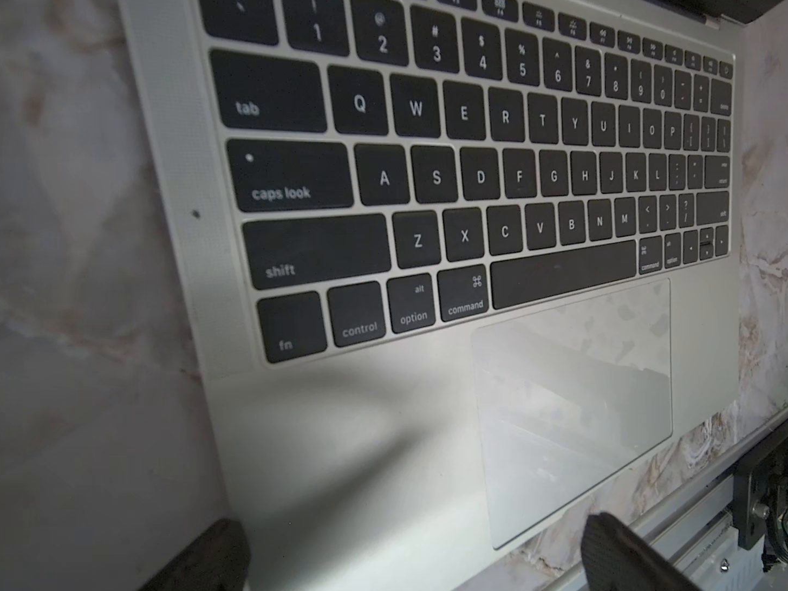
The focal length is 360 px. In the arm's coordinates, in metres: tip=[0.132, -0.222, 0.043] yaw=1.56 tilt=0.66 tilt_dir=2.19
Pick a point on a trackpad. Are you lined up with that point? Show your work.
Trackpad: pixel (571, 365)
Where the gripper would land if lowered straight down: (372, 489)
Error right in the picture ≈ 0.098 m
Error up in the picture ≈ 0.027 m
Picture right, in the arm's axes = (cos(yaw), sin(yaw)) = (cos(1.56), sin(1.56)) = (0.011, 1.000)
Picture up, in the arm's axes = (-sin(yaw), cos(yaw)) = (-1.000, 0.011)
Move = error right * picture right + error up * picture up = 0.098 * (0.011, 1.000) + 0.027 * (-1.000, 0.011) = (-0.026, 0.098) m
New position = tip + move = (0.132, -0.222) + (-0.026, 0.098) = (0.106, -0.124) m
Length of the move = sqrt((-0.026)^2 + 0.098^2) = 0.101 m
Lined up (within 0.02 m)? 0.101 >= 0.02, so no
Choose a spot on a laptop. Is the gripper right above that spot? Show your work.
Laptop: pixel (448, 173)
Where the gripper would land if lowered straight down: (372, 489)
Error right in the picture ≈ 0.028 m
Error up in the picture ≈ 0.094 m
Picture right, in the arm's axes = (cos(yaw), sin(yaw)) = (cos(1.56), sin(1.56)) = (0.011, 1.000)
Picture up, in the arm's axes = (-sin(yaw), cos(yaw)) = (-1.000, 0.011)
Move = error right * picture right + error up * picture up = 0.028 * (0.011, 1.000) + 0.094 * (-1.000, 0.011) = (-0.094, 0.029) m
New position = tip + move = (0.132, -0.222) + (-0.094, 0.029) = (0.038, -0.193) m
Length of the move = sqrt((-0.094)^2 + 0.029^2) = 0.098 m
Lined up (within 0.02 m)? 0.098 >= 0.02, so no
